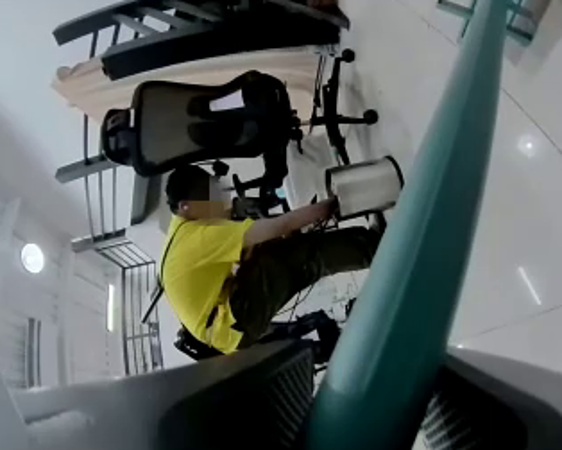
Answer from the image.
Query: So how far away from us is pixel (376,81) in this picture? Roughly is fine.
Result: Somewhere near 97 cm.
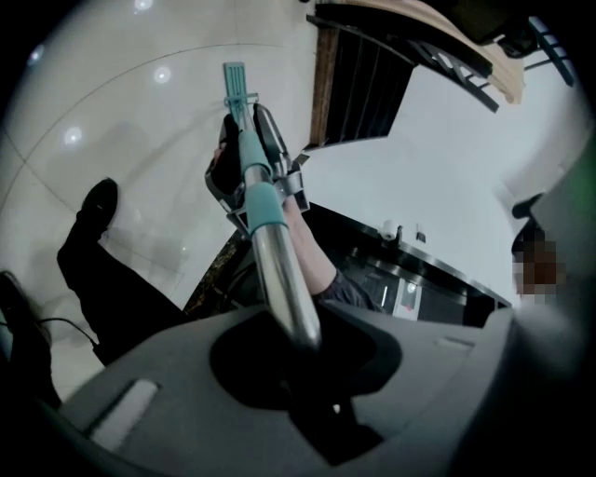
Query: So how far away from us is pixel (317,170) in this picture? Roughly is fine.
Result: Somewhere near 116 cm.
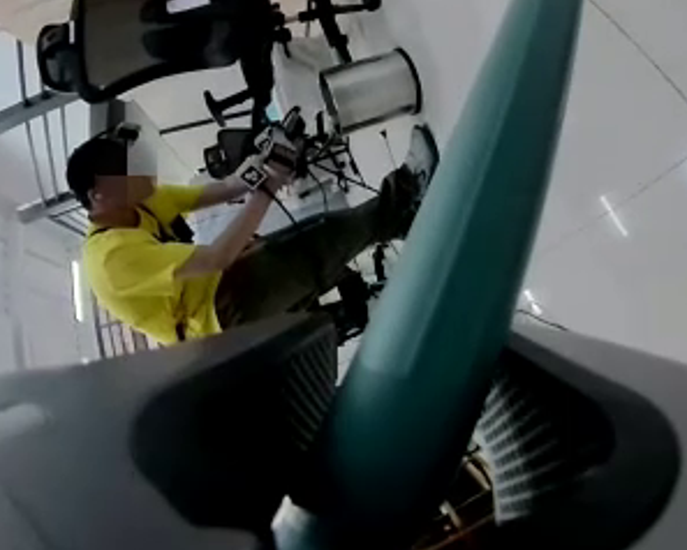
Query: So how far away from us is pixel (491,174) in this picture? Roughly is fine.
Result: Somewhere near 9 cm.
